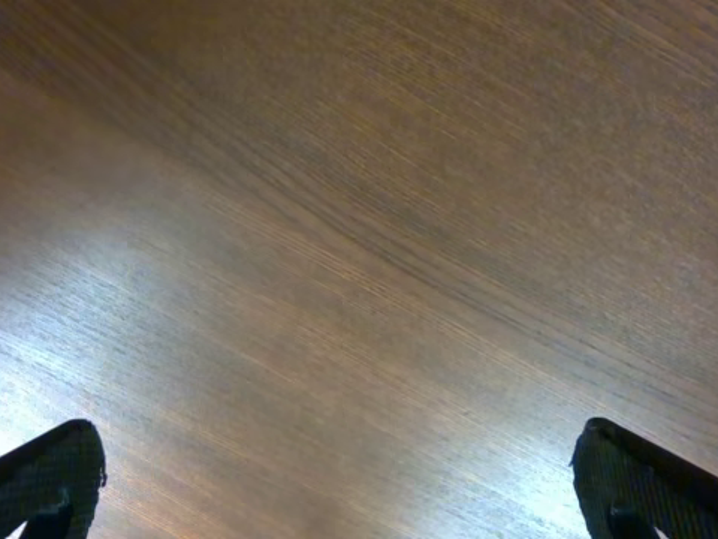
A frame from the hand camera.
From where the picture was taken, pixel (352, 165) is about 0.29 meters away.
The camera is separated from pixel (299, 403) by 0.34 meters.
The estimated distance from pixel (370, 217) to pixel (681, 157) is 0.17 meters.
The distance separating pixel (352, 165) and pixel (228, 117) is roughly 0.08 meters.
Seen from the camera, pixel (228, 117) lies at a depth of 0.29 meters.
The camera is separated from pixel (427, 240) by 0.29 meters.
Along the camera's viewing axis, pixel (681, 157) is 0.26 meters out.
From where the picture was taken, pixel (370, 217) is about 0.29 meters away.
